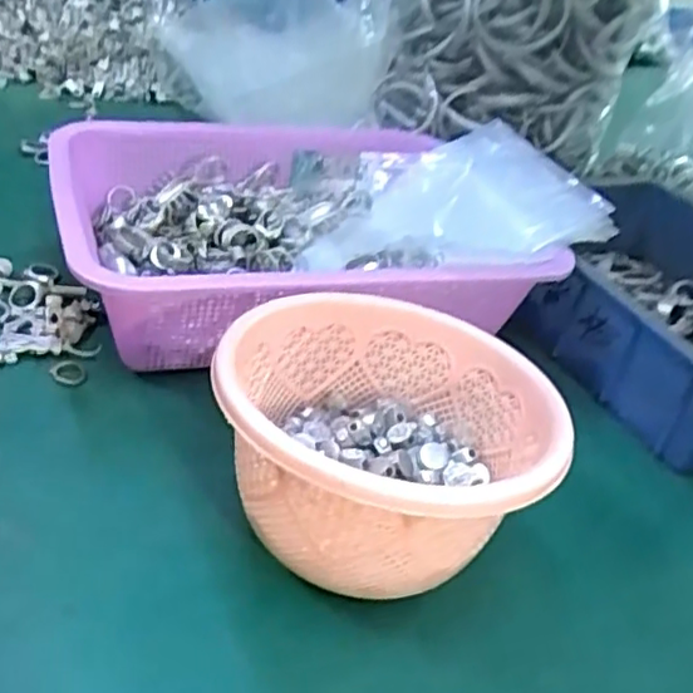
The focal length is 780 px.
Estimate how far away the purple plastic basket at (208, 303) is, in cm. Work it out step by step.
Edge pixels: (63, 250), (572, 250)
Real span ≈ 34.0 cm
Span in pixels = 572 - 63 = 509 px
Distance from the camera = focal length × real span / span in pixels = 780 × 34.0 / 509 = 52.1 cm
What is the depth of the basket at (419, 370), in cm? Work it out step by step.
Edge pixels: (233, 444), (574, 444)
Real span ≈ 15.5 cm
Span in pixels = 574 - 233 = 341 px
Distance from the camera = focal length × real span / span in pixels = 780 × 15.5 / 341 = 35.5 cm
